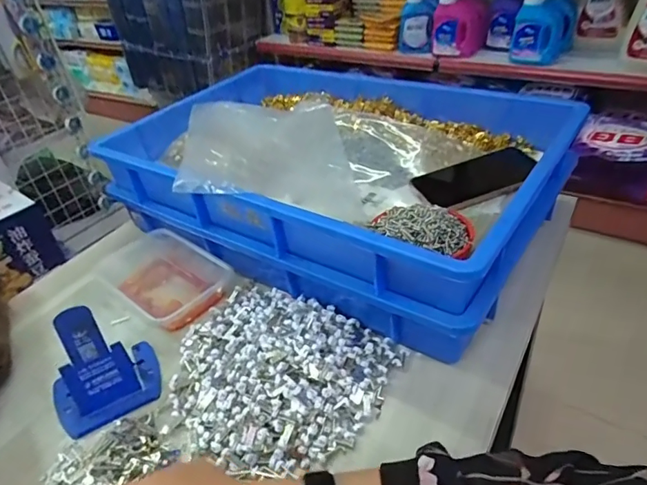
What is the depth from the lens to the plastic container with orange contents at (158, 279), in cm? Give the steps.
Opposite edges: (129, 244), (207, 310)
Real size across the view ≈ 13.2 cm
Size in the image = √((207 − 129)² + (310 − 244)²) = 102 px
Focal length ≈ 490 px
Depth = focal length × real size / size in the image = 490 × 13.2 / 102 = 63.4 cm
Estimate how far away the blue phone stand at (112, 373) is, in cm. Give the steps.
Opposite edges: (79, 305), (79, 438)
Real size across the view ≈ 12.9 cm
Size in the image = 438 − 305 = 133 px
Depth = focal length × real size / size in the image = 490 × 12.9 / 133 = 47.5 cm
